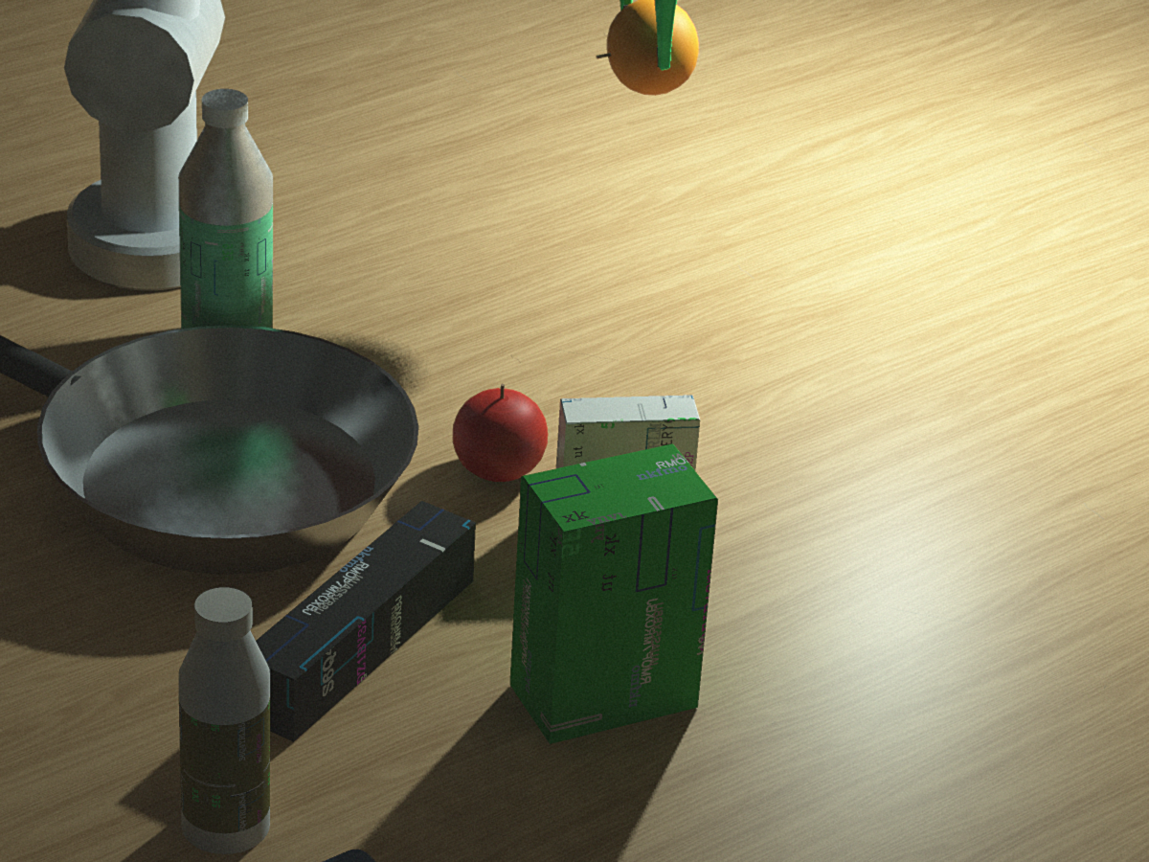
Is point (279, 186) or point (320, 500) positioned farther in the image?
point (279, 186)

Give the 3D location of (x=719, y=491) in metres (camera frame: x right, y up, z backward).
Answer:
(0.094, -0.039, -2.019)

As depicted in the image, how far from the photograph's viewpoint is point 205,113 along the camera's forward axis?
2020 millimetres

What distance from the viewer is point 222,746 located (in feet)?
5.457

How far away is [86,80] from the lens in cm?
210.4

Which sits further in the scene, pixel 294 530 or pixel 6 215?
pixel 6 215

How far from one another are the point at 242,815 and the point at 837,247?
0.780m

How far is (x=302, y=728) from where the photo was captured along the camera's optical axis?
5.872 feet

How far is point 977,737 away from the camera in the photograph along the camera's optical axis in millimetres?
1825

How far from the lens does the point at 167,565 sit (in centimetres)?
191.7

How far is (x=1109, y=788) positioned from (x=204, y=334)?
26.47 inches

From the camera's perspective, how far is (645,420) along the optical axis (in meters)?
1.937

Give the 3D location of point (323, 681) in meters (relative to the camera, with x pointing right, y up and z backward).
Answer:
(-0.145, -0.144, -1.793)

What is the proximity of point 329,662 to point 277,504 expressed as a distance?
8.15 inches

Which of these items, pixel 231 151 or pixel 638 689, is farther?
pixel 231 151

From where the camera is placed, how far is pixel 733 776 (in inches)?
70.23

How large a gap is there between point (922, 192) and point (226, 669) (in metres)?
0.900
